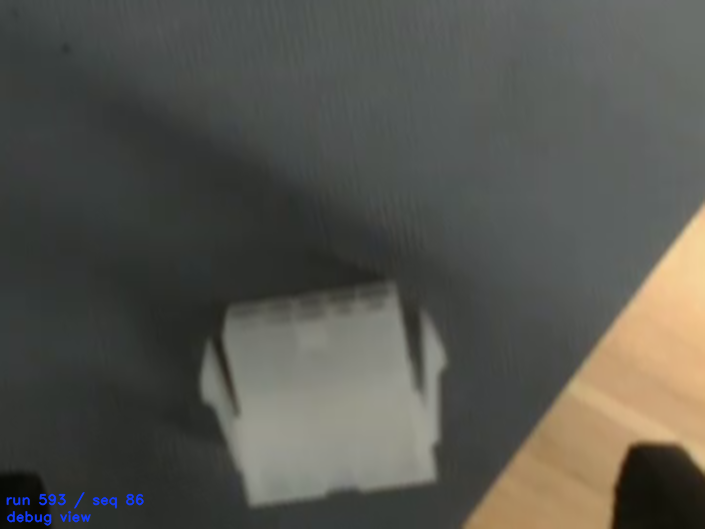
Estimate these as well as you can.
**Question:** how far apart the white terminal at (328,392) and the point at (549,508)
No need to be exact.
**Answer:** 4 cm

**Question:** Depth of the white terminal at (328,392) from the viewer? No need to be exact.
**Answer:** 15 cm

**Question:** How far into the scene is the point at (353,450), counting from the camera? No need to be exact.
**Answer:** 16 cm

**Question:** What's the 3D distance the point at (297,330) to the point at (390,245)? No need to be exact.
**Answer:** 2 cm

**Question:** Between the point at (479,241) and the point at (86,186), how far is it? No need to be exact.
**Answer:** 5 cm

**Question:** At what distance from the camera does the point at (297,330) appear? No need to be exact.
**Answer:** 15 cm

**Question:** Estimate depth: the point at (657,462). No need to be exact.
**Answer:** 17 cm

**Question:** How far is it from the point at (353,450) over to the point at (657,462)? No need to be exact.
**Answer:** 4 cm

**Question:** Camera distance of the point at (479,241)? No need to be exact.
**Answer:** 16 cm

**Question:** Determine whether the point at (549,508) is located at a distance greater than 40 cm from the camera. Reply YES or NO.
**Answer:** NO

